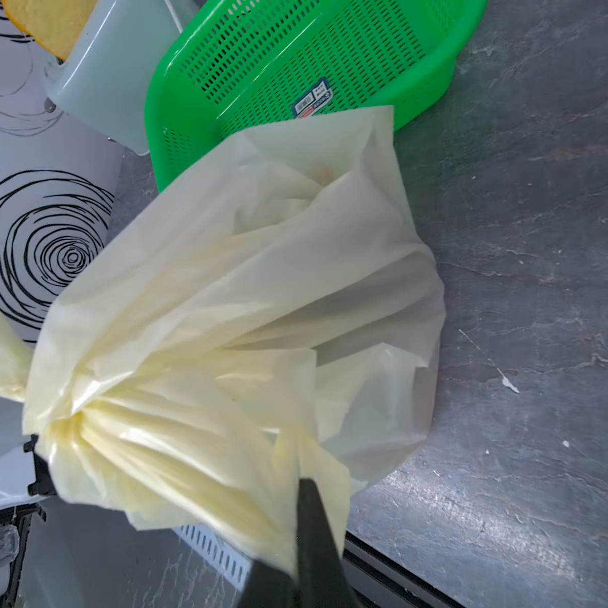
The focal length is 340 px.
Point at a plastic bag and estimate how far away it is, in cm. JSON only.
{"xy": [176, 423], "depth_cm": 10.2}
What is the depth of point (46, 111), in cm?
60.5
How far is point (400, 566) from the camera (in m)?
0.330
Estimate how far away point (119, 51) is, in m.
0.448
